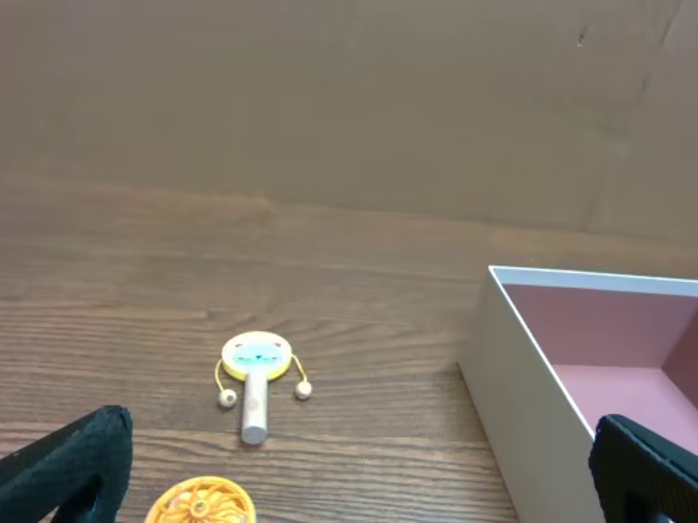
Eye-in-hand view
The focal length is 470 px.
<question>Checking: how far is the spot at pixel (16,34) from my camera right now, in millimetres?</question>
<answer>The spot at pixel (16,34) sits about 516 mm away.</answer>
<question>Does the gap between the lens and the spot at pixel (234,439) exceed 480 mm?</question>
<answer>no</answer>
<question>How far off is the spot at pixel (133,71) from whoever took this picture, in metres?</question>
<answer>0.536 m from the camera.</answer>
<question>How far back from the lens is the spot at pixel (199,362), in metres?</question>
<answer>Somewhere near 0.345 m.</answer>
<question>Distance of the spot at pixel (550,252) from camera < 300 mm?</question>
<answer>no</answer>
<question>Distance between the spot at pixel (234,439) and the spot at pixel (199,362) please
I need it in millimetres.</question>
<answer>About 75 mm, straight-line.</answer>
